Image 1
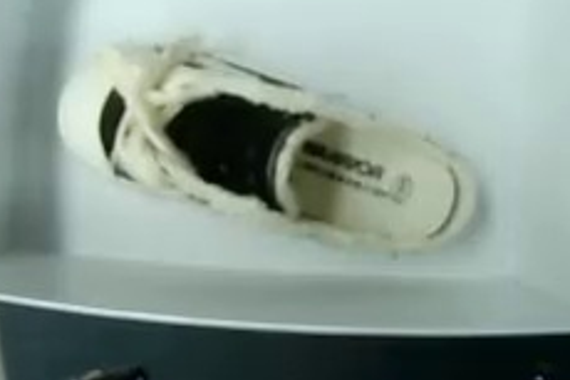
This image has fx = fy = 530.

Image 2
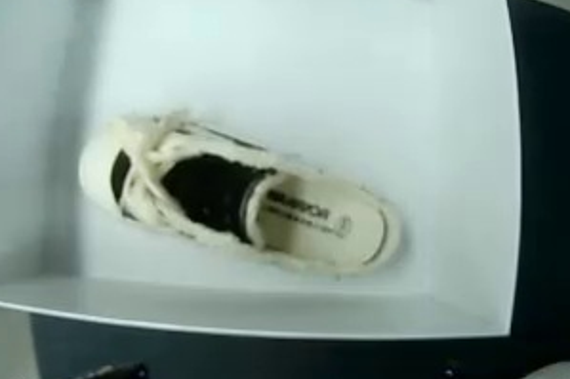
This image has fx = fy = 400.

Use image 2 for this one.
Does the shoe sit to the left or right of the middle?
Left.
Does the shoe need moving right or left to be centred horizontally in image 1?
Right.
